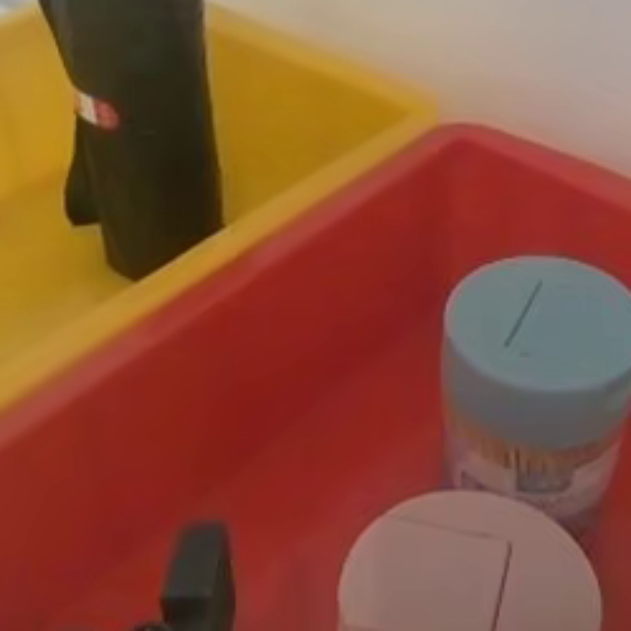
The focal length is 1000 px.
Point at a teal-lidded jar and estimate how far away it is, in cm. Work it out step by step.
Position in the image: (546, 333)
Endpoints: (444, 356), (628, 412)
Span in the image = sqrt((628 - 444)**2 + (412 - 356)**2) = 192 px
Actual span ~ 4.5 cm
Distance = focal length * actual span / span in the image = 1000 * 4.5 / 192 = 23.4 cm
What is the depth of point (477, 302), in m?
0.242
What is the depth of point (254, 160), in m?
0.392
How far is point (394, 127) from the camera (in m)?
0.327
